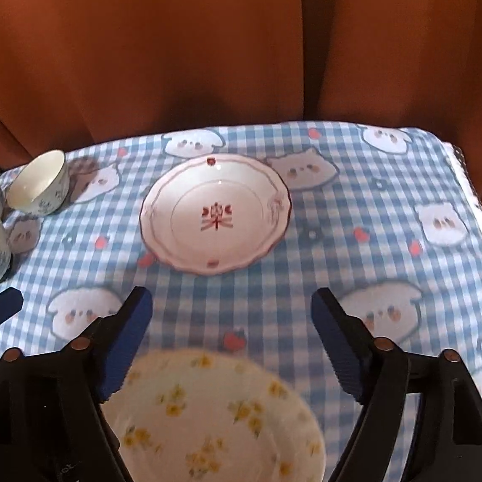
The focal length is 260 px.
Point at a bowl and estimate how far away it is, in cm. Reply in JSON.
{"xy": [49, 171], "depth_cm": 36.5}
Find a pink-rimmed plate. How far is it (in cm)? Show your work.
Position in the image: (215, 213)
Opposite edges: (141, 229), (290, 199)
Span in the image = √((290 − 141)² + (229 − 199)²) = 152 px
Physical span ≈ 17.5 cm
Distance = focal length × physical span / span in the image = 260 × 17.5 / 152 = 29.9 cm
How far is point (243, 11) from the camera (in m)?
0.254
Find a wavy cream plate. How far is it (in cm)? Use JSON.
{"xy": [189, 414], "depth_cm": 18.4}
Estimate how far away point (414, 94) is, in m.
0.338
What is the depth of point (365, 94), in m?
0.359
